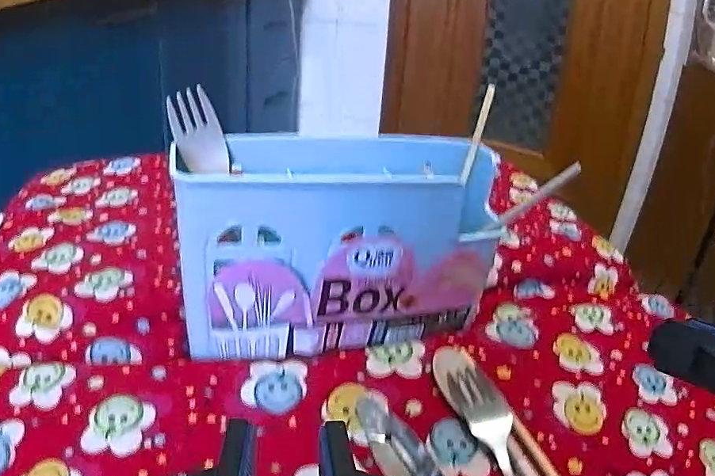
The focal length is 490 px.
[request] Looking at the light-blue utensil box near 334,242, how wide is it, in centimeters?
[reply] about 12.3 cm
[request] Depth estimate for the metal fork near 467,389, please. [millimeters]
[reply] about 249 mm
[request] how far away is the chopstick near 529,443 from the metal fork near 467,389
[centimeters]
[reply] about 4.5 cm
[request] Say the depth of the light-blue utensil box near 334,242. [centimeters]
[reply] about 24.2 cm
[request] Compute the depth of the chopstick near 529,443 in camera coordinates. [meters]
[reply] about 0.224 m
